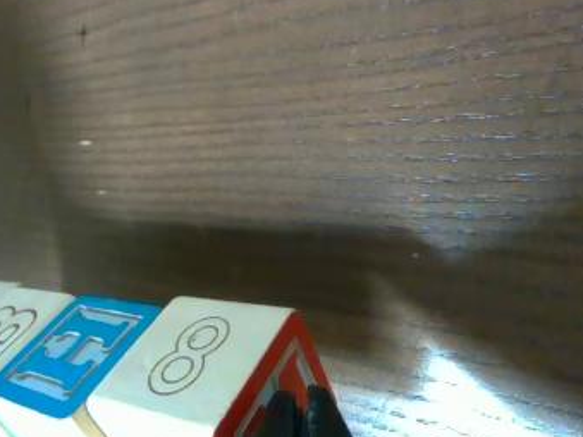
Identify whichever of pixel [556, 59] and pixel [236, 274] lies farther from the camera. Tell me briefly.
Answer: Pixel [236, 274], by depth.
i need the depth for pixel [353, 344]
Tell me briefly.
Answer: Roughly 12.6cm from the viewpoint.
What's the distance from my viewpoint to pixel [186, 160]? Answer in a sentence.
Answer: It's roughly 15.4cm from the lens.
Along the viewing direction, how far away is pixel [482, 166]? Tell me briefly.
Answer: 10.8cm or so.
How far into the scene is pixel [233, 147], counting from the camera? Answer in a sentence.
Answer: The camera is 14.4cm from pixel [233, 147].
